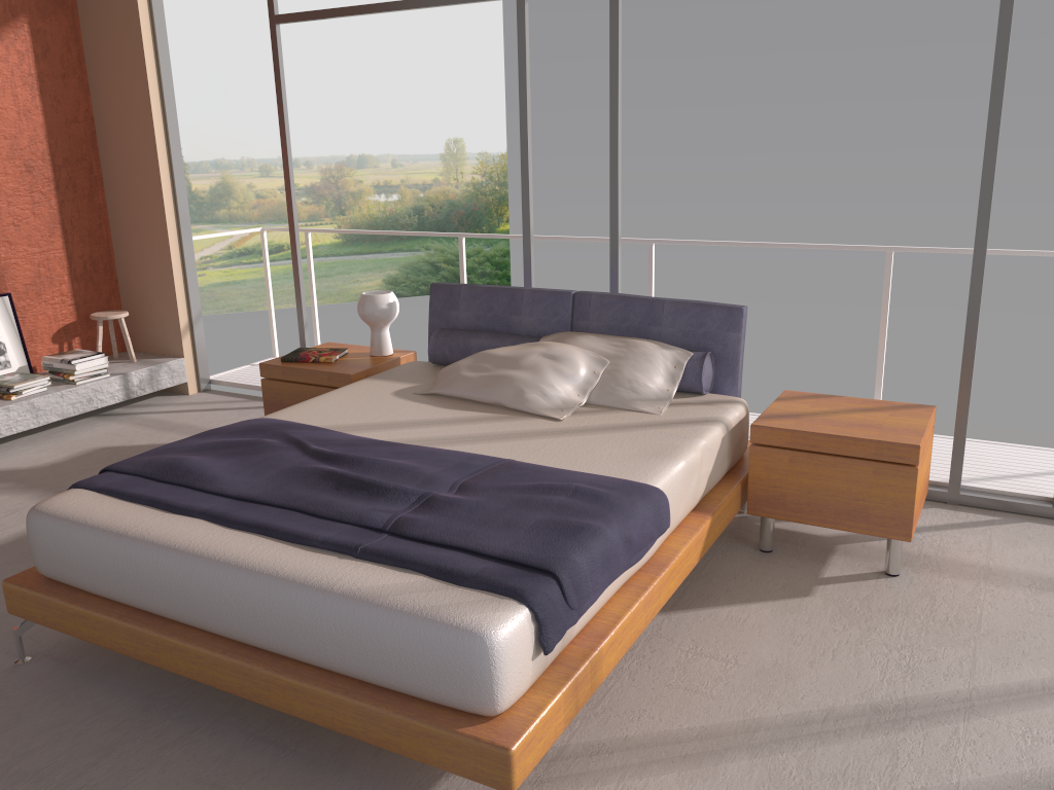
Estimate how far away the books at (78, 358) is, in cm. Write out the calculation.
Opposite edges: (42, 360), (104, 353)
Physical size ≈ 39.9 cm
Size in pixels = √((104 - 42)² + (360 - 353)²) = 62 px
Focal length ≈ 910 px
Depth = focal length · physical size / size in pixels = 910 · 39.9 / 62 = 585.6 cm
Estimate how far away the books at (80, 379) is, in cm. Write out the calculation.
Opposite edges: (50, 378), (110, 375)
Physical size ≈ 38.6 cm
Size in pixels = √((110 - 50)² + (378 - 375)²) = 60 px
Depth = focal length · physical size / size in pixels = 910 · 38.6 / 60 = 585.4 cm
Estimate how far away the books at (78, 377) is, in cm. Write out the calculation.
Opposite edges: (50, 377), (109, 374)
Physical size ≈ 37.6 cm
Size in pixels = √((109 - 50)² + (377 - 374)²) = 59 px
Depth = focal length · physical size / size in pixels = 910 · 37.6 / 59 = 579.9 cm
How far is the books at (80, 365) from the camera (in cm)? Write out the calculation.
Opposite edges: (43, 368), (108, 361)
Physical size ≈ 42.0 cm
Size in pixels = √((108 - 43)² + (368 - 361)²) = 65 px
Depth = focal length · physical size / size in pixels = 910 · 42.0 / 65 = 588.0 cm
